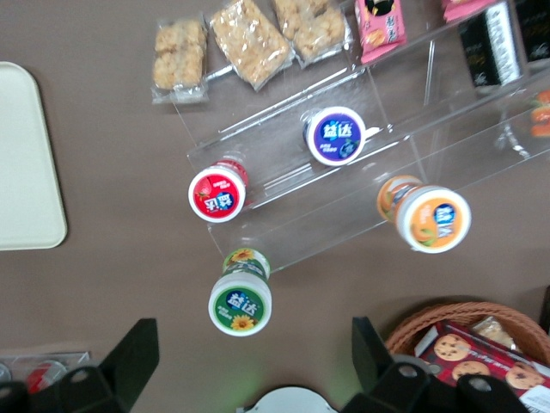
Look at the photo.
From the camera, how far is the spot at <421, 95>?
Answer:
about 46.5cm
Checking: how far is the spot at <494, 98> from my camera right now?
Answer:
about 35.3cm
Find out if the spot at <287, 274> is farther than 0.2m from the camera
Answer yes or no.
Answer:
yes
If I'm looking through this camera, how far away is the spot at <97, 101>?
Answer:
about 46.5cm
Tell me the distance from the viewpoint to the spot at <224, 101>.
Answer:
about 46.5cm
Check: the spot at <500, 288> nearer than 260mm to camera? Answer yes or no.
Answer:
no
